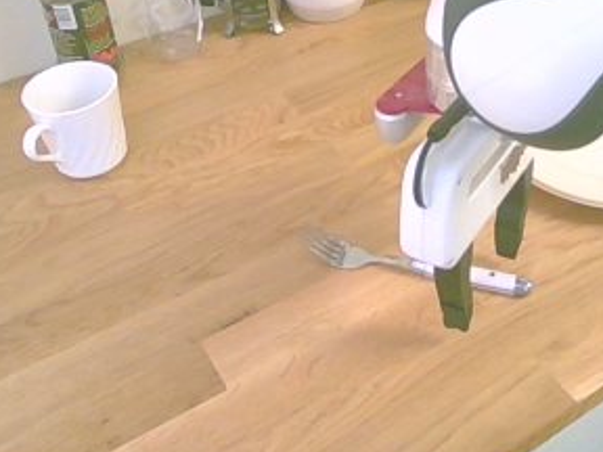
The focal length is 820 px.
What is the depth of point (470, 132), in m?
0.508
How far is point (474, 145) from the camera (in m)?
0.499
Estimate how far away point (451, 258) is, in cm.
50.6
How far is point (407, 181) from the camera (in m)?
0.492
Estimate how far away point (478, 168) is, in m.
0.517
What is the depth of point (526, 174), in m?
0.627
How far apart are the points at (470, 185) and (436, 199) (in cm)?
3.5
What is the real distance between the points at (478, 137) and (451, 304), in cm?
15.0
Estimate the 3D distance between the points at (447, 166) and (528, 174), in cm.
16.7
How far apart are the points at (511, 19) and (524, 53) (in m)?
0.016
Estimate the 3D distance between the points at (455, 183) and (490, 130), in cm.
5.0
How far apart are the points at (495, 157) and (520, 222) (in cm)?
12.2
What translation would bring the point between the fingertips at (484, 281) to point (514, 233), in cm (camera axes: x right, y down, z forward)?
2.5, -3.5, 1.5
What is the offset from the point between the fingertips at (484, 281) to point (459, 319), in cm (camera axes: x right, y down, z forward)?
-2.3, 1.9, -3.9
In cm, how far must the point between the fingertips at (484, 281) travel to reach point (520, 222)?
5.3
